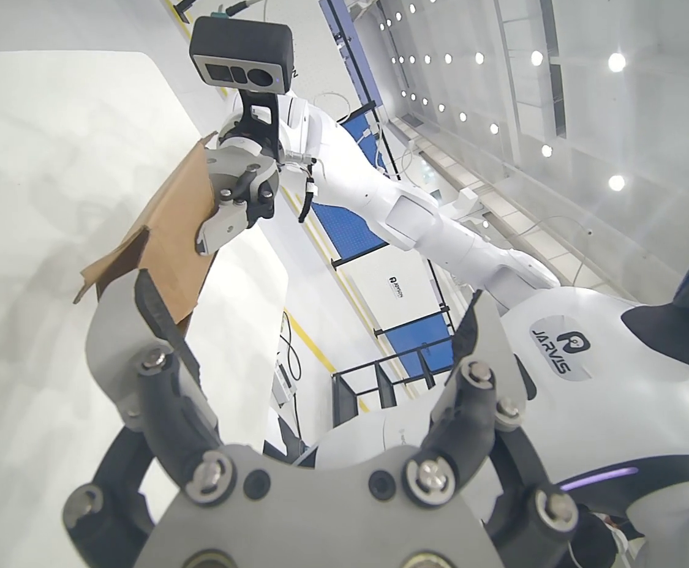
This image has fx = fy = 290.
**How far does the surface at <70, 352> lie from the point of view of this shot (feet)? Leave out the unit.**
0.8

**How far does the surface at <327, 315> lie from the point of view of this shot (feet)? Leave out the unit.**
9.4

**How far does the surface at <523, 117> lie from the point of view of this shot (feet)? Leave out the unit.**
14.8

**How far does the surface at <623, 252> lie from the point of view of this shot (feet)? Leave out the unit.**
12.9

